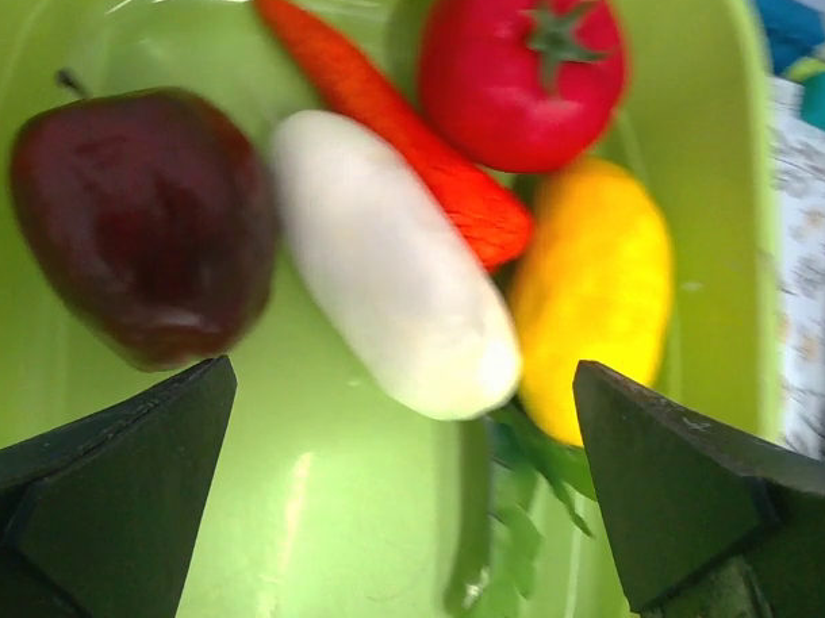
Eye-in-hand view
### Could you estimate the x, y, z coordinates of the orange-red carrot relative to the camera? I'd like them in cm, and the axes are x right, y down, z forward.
(2.9, -3.5, 22.2)

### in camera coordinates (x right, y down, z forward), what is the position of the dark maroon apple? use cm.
(-7.2, -3.4, 15.3)

